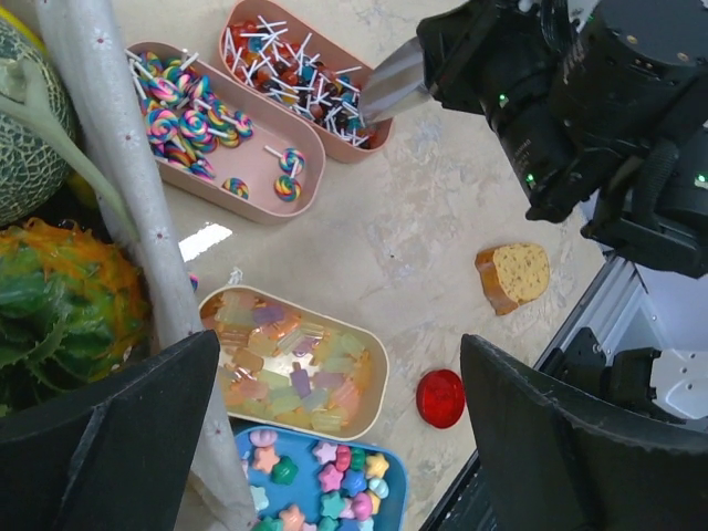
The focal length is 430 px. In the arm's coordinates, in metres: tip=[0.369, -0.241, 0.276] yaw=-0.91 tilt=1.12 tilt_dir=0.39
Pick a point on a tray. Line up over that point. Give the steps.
Tray: at (279, 129)
Where the gripper would land: (199, 352)
Gap right in the image ≈ 0.054 m
Gap up in the image ≈ 0.213 m
Image right, in the arm's axes = (cos(yaw), sin(yaw)) = (cos(-0.91), sin(-0.91)) = (0.614, -0.790)
Image up, in the arm's axes = (-sin(yaw), cos(yaw)) = (0.790, 0.614)
Move = gap right × image right + gap up × image up = 0.054 × (0.614, -0.790) + 0.213 × (0.790, 0.614) = (0.201, 0.088) m
New position = tip + move = (0.369, -0.241) + (0.201, 0.088) = (0.570, -0.153) m
Length of the move = √(0.201² + 0.088²) = 0.219 m
Lined up before the move (within 0.02 m)? 0.219 ≥ 0.02, so no
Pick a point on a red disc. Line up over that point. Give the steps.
Red disc: at (440, 392)
Where the gripper would land: (199, 352)
Gap right in the image ≈ 0.269 m
Gap up in the image ≈ -0.042 m
Image right, in the arm's axes = (cos(yaw), sin(yaw)) = (cos(-0.91), sin(-0.91)) = (0.614, -0.790)
Image up, in the arm's axes = (-sin(yaw), cos(yaw)) = (0.790, 0.614)
Move = gap right × image right + gap up × image up = 0.269 × (0.614, -0.790) + (-0.042) × (0.790, 0.614) = (0.132, -0.238) m
New position = tip + move = (0.369, -0.241) + (0.132, -0.238) = (0.501, -0.479) m
Length of the move = √(0.132² + (-0.238)²) = 0.272 m
Lined up before the move (within 0.02 m)? 0.272 ≥ 0.02, so no
